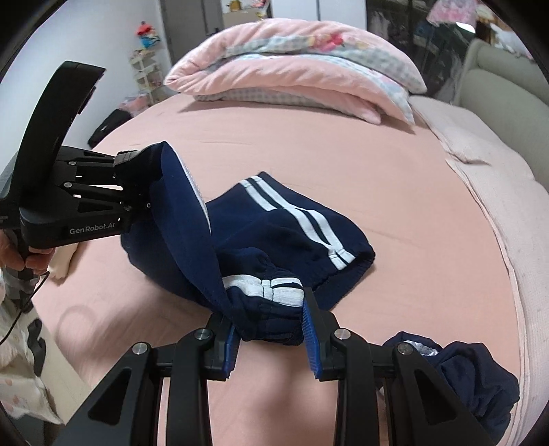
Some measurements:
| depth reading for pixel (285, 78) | 50.5 centimetres |
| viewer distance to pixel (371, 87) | 42.6 centimetres |
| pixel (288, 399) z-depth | 15.3 centimetres |
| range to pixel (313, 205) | 28.7 centimetres |
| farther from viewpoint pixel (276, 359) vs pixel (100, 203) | pixel (276, 359) |
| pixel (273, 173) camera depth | 36.8 centimetres |
